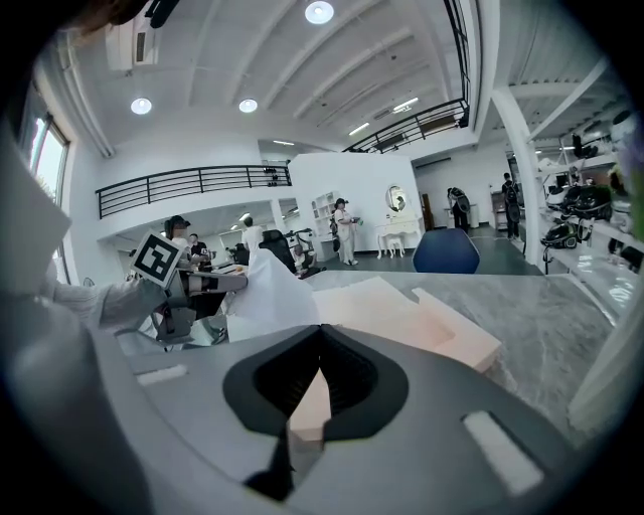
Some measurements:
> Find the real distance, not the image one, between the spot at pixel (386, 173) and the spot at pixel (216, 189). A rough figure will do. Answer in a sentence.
distance from the spot at pixel (386, 173) to the spot at pixel (216, 189) is roughly 4.7 m
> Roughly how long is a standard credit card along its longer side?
A standard credit card is about 8.6 centimetres long.
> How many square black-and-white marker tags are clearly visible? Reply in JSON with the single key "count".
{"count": 1}
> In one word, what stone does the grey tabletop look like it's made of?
Marble
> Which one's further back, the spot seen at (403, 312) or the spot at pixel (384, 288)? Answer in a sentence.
Comparing how far the spot seen at (403, 312) and the spot at pixel (384, 288) are from the camera, the farther is the spot at pixel (384, 288).
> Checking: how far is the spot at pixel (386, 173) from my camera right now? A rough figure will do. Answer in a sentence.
The camera is separated from the spot at pixel (386, 173) by 3.0 m.
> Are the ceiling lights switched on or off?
Switched on
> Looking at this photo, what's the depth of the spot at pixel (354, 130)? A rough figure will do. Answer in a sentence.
In this image, the depth of the spot at pixel (354, 130) is roughly 6.6 m.
